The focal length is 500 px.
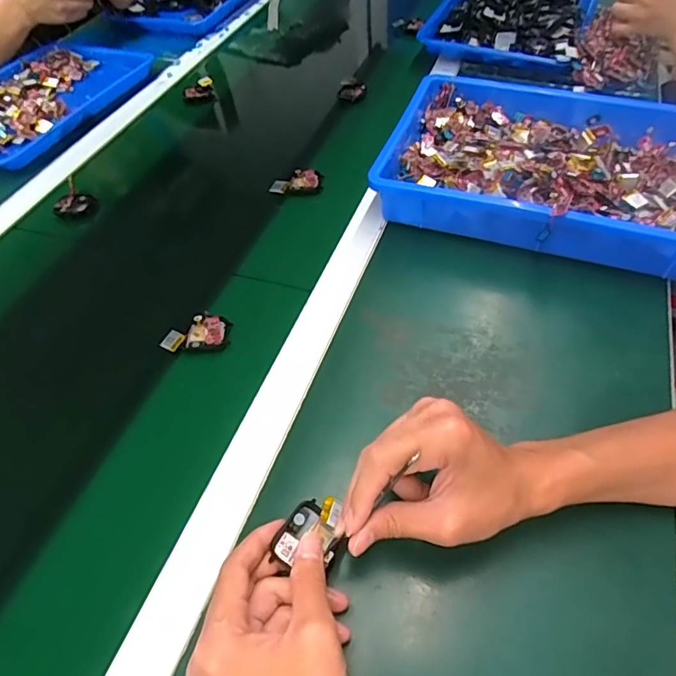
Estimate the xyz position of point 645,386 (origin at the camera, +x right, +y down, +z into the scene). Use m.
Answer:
(0.264, 0.041, 0.422)

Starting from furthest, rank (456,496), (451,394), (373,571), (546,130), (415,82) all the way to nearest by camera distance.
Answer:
(415,82) > (546,130) > (451,394) > (373,571) > (456,496)

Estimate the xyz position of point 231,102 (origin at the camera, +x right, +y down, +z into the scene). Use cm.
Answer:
(-51.0, -114.3, 242.1)

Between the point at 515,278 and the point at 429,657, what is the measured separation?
351 millimetres

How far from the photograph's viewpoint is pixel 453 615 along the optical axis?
342mm

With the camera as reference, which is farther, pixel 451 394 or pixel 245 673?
pixel 451 394

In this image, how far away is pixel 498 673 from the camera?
1.053 ft

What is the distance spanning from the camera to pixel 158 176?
1273 millimetres

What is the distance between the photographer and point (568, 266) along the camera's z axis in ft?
1.71

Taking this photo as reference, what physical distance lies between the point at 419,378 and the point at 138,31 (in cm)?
90.6

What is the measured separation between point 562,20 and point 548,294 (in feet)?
1.83

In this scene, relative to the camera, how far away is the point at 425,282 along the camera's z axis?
0.53 metres

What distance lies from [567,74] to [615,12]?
10.9cm

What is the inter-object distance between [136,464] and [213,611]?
0.23 meters

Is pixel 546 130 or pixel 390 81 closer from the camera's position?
pixel 546 130

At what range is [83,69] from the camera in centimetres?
85.5

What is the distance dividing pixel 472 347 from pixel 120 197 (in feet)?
3.77

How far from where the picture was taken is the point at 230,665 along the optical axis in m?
0.28

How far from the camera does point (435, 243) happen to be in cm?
55.3

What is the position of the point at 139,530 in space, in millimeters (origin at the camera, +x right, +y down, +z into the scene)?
(-175, 170, 466)

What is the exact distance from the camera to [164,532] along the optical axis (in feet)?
1.56

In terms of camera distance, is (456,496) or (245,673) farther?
(456,496)

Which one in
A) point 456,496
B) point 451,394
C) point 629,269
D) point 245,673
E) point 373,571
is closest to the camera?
point 245,673
